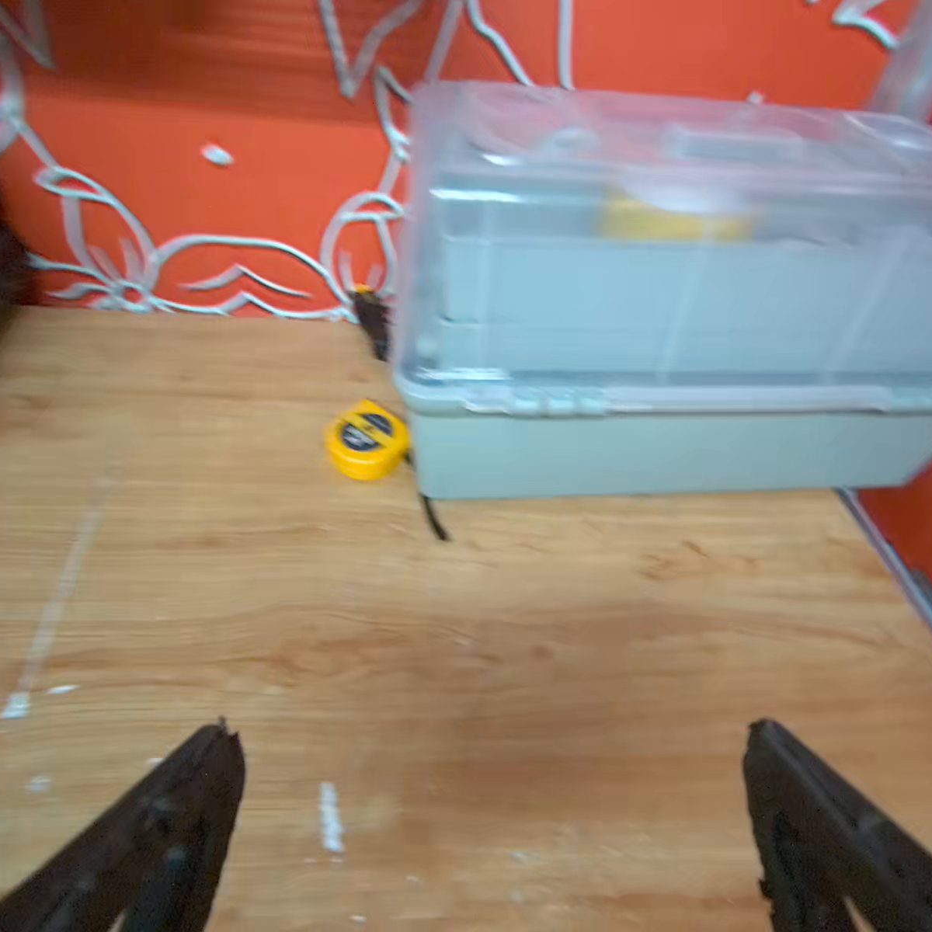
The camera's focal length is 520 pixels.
Measured against the claw, the tape measure seen at (366, 435) lies left.
Along the camera's viewing axis, the tape measure seen at (366, 435) is 41.0 centimetres out.
